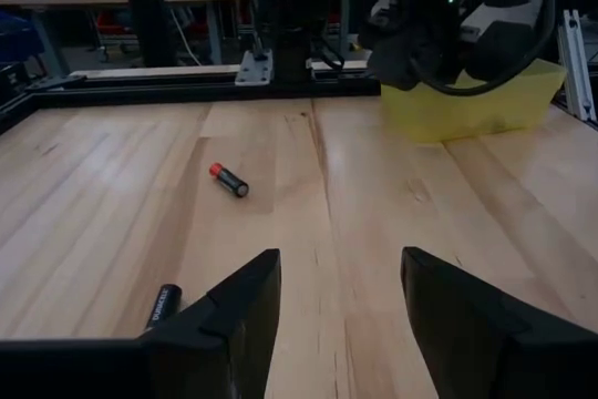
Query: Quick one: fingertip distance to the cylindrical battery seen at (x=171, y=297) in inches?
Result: About 6.0 inches from the cylindrical battery seen at (x=171, y=297).
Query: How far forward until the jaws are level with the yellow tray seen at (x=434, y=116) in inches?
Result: That'd be 11.8 inches.
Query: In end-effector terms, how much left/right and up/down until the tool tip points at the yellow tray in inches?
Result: Roughly 4.8 inches right and 0.4 inches up.
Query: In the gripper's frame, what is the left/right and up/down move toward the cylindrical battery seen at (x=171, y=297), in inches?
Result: In the gripper frame, pointing the fingers straight at the cylindrical battery seen at (x=171, y=297) calls for a shift of 3.8 inches left and 2.9 inches down.
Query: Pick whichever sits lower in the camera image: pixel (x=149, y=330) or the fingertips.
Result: In the camera image, pixel (x=149, y=330) appears lower than the fingertips.
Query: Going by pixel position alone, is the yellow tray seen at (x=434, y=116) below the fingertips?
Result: No.
